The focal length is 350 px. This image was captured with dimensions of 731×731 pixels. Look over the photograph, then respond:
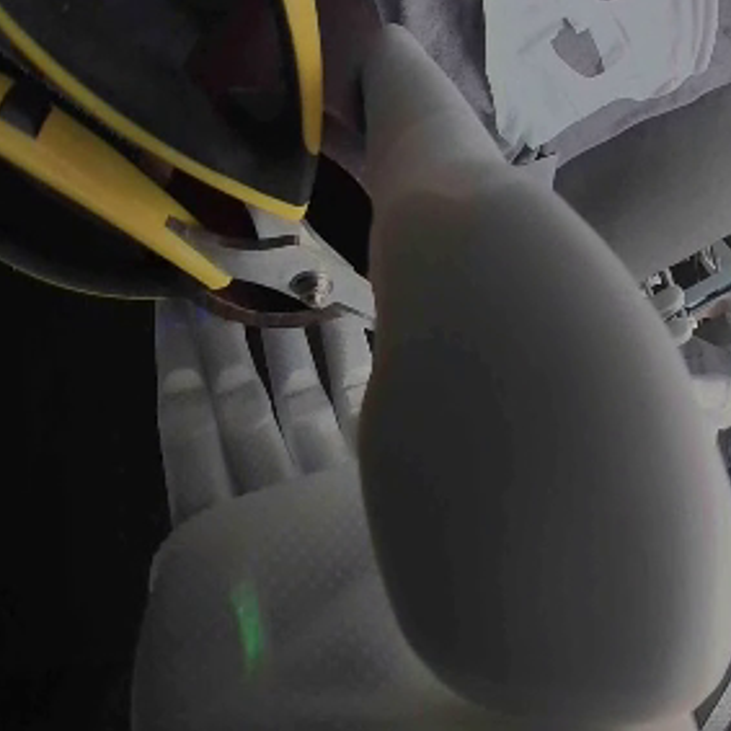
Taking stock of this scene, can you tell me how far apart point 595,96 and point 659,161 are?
0.15 meters

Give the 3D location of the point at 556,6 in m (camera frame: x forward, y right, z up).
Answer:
(0.125, 0.099, 0.155)

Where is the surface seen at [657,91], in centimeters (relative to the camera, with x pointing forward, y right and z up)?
(16.4, 21.7, 16.0)

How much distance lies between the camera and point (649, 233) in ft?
1.17

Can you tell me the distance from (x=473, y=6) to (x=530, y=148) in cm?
10.8

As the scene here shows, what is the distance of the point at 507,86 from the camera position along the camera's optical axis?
16.6cm

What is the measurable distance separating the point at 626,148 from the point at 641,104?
54 mm

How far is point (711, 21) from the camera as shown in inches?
4.13

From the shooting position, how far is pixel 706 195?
28.3 centimetres

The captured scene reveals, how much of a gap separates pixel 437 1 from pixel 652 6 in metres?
0.14

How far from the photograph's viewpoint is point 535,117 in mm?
189

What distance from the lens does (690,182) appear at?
26.4cm

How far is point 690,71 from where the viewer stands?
142mm

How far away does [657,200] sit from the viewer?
0.29 metres

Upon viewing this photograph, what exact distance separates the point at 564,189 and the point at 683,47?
155mm

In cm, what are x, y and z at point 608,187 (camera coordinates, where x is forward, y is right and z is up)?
(27.1, 24.1, 13.8)

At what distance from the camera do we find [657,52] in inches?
5.40
